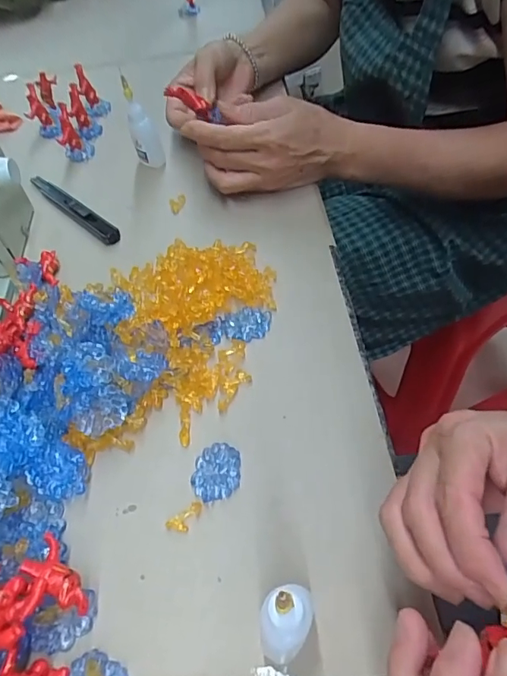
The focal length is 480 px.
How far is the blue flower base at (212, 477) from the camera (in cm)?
31.4
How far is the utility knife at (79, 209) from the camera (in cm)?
49.0
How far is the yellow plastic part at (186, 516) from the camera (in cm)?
29.9
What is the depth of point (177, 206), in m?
0.478
